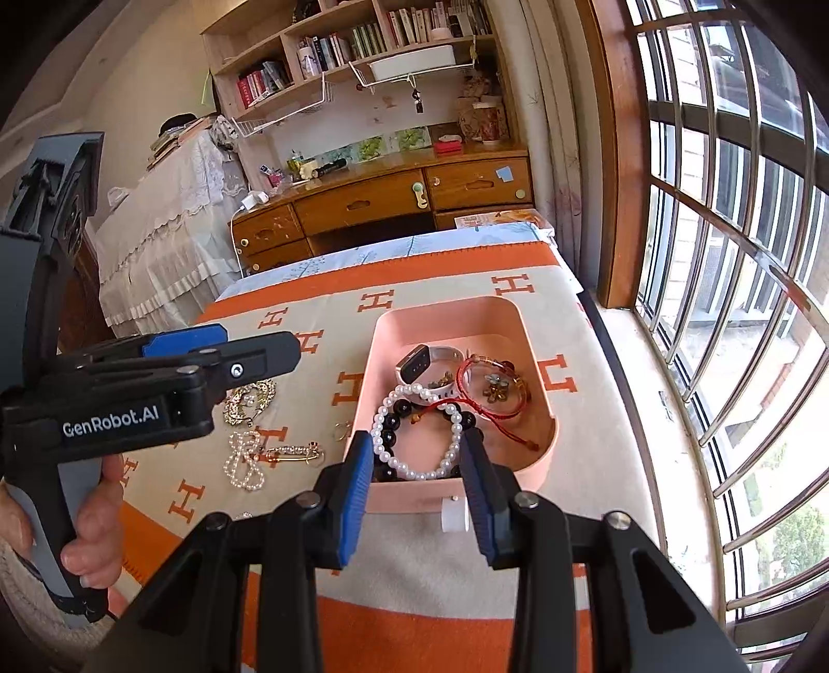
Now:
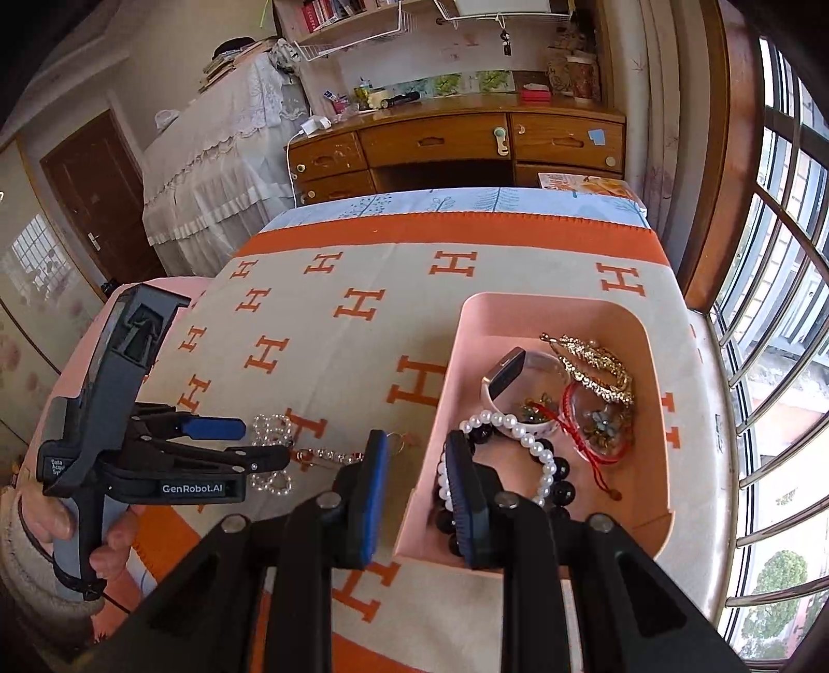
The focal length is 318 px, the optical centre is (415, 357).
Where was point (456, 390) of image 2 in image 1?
[376, 383]
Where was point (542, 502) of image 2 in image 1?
[457, 446]
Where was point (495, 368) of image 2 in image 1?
[403, 359]
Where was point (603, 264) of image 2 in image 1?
[497, 277]
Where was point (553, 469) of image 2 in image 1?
[459, 418]
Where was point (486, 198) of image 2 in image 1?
[402, 246]
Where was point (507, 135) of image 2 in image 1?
[424, 188]
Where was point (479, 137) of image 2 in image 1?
[400, 195]
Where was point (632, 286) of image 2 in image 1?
[522, 287]
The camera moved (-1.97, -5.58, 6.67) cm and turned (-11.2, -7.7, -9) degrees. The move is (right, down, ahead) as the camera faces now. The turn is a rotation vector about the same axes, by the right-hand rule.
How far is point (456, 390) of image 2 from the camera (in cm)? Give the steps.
In image 1: (376, 383)
Lens distortion: small
Without the rotation = (376, 383) rotated by (11.2, 7.7, 9) degrees = (420, 318)
Shift in y = 318 − 390 = -72 px
Pixels from centre = 318 − 357 = -39 px
Depth = (focal length × move down − pixels from centre × move ahead) / shift = (318 × (-5.58) − (-39) × 6.67) / (-72) = (-1774.44 − (-260.13)) / (-72) = -1514.31 / (-72) = 21.0 cm
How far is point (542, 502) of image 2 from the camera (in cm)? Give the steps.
In image 1: (457, 446)
Lens distortion: too large to triangulate
Depth ≈ 15.5 cm
